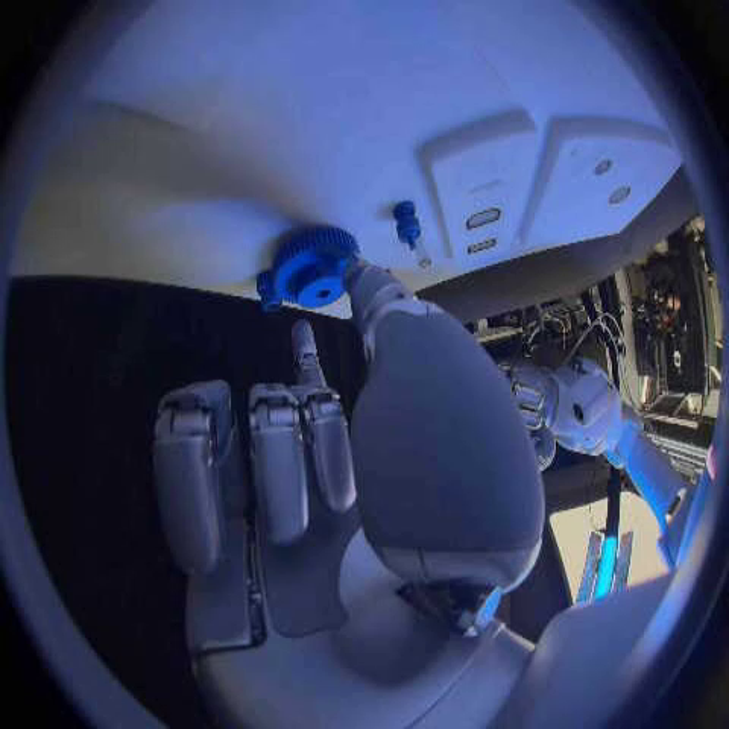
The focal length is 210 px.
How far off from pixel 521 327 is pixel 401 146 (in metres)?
1.494

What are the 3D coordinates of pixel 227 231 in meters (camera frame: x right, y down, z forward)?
(-0.070, -0.056, 0.087)

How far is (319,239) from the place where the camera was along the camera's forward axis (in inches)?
4.18

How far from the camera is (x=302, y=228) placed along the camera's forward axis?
0.344 ft

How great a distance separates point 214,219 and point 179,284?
0.071m

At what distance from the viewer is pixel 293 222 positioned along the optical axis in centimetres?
9.8

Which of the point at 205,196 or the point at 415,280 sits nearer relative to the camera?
the point at 205,196

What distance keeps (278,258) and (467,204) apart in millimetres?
116

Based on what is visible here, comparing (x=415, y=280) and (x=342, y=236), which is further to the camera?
(x=415, y=280)

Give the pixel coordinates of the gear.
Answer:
[312, 269]

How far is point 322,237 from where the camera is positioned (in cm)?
10.7

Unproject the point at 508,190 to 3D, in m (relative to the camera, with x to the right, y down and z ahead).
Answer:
(0.083, -0.077, 0.080)

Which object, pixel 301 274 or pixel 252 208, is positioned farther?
pixel 301 274

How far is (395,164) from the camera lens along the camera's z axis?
2.94 inches

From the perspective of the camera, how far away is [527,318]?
1022 millimetres

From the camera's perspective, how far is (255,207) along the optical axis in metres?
0.080

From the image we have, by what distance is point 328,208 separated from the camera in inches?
3.74

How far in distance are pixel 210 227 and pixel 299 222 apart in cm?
4.8
